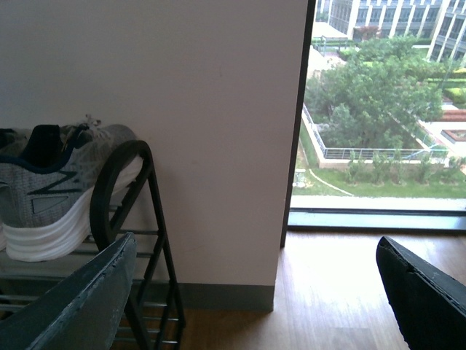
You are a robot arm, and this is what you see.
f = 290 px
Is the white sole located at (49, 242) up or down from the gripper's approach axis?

down

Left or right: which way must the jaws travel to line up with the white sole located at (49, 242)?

left

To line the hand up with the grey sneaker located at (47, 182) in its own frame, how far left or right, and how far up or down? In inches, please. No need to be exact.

8 left / 3 down

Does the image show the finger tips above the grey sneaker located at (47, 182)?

no

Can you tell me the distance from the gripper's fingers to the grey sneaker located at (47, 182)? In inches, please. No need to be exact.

11

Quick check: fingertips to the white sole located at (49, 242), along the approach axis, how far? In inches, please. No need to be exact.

6

